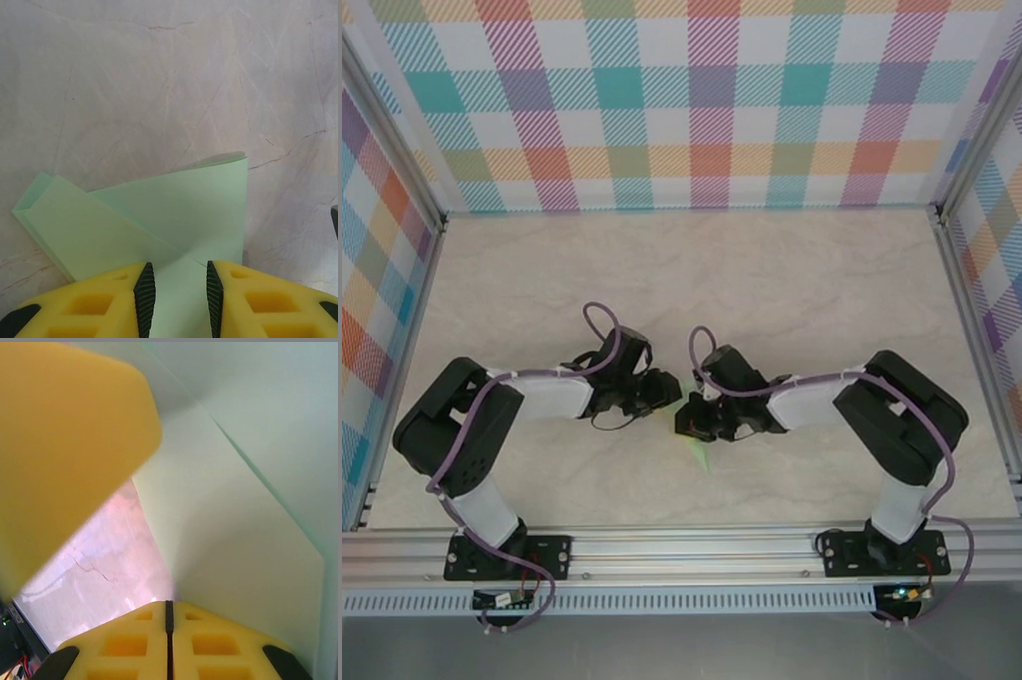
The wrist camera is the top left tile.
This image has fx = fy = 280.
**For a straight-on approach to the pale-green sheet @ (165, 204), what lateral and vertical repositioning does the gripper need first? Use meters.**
Left by 0.004 meters; up by 0.022 meters.

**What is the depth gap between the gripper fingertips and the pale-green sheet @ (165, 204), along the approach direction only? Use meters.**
0.009 meters.

